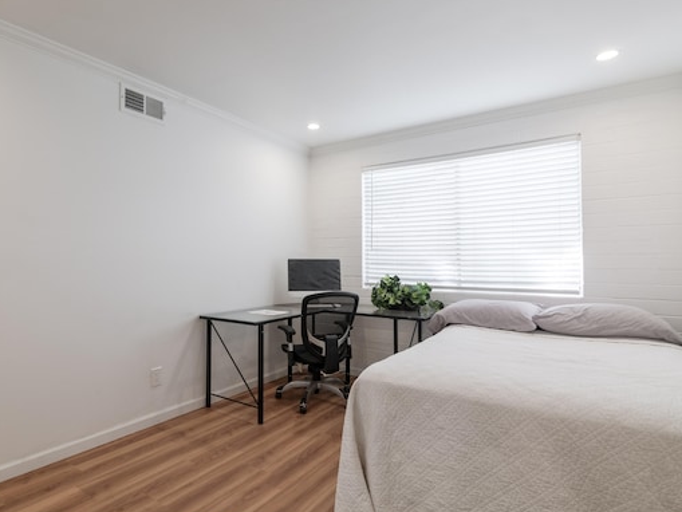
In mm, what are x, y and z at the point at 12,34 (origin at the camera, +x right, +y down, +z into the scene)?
(-1930, -1303, 2142)

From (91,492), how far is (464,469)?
193 centimetres

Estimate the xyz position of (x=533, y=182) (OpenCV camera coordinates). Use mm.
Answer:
(1698, -651, 3670)

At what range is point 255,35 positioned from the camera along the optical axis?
2.38 m

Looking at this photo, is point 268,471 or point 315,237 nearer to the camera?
point 268,471

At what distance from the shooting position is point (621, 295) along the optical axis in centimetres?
328

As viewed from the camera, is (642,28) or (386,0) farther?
(642,28)

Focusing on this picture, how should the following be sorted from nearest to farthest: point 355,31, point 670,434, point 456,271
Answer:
point 670,434
point 355,31
point 456,271

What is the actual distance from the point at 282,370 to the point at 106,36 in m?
3.39

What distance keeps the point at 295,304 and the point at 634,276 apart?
116 inches

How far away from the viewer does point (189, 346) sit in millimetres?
3241

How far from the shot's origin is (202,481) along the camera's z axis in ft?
7.20

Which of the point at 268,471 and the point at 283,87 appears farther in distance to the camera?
the point at 283,87

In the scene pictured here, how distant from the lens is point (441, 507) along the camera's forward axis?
169cm

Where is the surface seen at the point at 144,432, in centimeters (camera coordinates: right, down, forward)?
(-147, 131, 280)

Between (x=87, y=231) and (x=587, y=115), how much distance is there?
156 inches

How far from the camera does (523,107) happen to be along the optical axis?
3.65 metres

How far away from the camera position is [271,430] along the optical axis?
291 cm

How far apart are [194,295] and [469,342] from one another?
2216 mm

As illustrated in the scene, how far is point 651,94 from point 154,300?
4133 mm

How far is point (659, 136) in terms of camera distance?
319 centimetres

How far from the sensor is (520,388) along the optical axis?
1.76 m

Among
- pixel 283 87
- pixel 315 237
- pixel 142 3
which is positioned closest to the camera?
pixel 142 3
